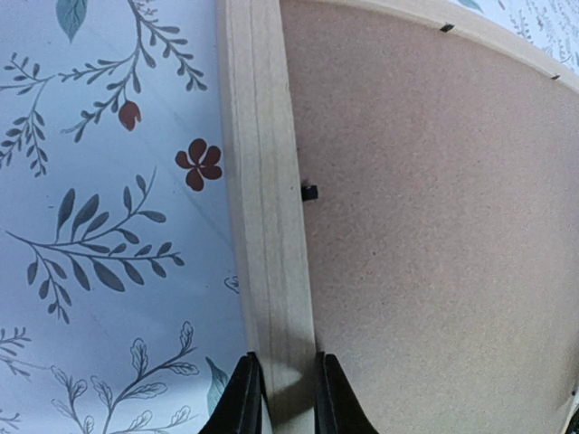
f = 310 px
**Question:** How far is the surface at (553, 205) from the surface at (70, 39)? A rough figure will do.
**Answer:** 28 cm

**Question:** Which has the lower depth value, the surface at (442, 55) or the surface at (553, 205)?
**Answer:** the surface at (442, 55)

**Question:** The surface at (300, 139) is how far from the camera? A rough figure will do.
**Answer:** 11 cm

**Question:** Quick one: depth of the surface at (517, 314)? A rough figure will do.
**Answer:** 14 cm

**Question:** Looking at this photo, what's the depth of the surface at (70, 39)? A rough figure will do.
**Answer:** 8 cm

